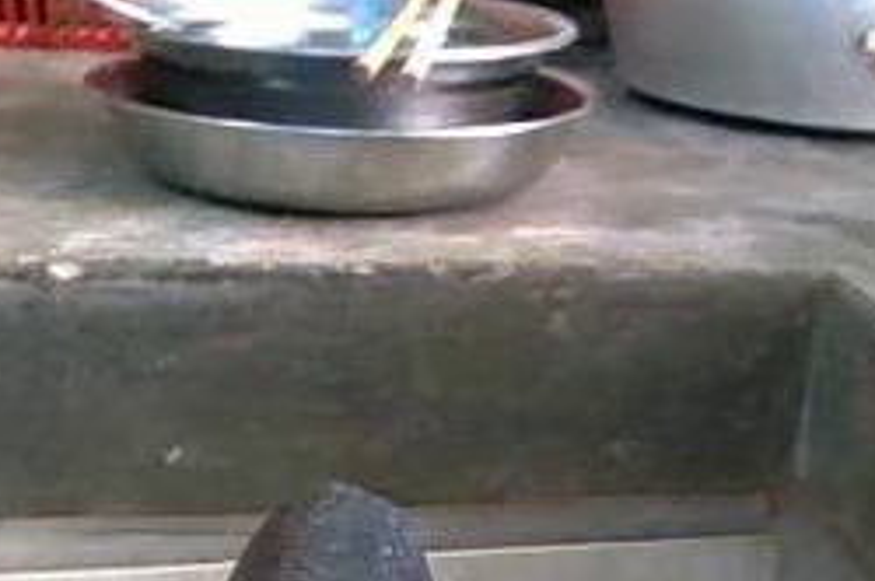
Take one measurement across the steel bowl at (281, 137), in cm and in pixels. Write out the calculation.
True size ≈ 13.9 cm
Opposite edges: (122, 134), (563, 145)
Size in the image = √((563 − 122)² + (145 − 134)²) = 441 px
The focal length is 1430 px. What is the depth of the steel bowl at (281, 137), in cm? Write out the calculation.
Depth = focal length × true size ÷ size in the image = 1430 × 13.9 ÷ 441 = 45.1 cm
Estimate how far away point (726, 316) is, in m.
0.441
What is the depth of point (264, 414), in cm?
41.6
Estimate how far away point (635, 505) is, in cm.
46.4
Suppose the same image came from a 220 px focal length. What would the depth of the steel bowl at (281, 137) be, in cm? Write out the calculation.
Depth = focal length × true size ÷ size in the image = 220 × 13.9 ÷ 441 = 6.9 cm
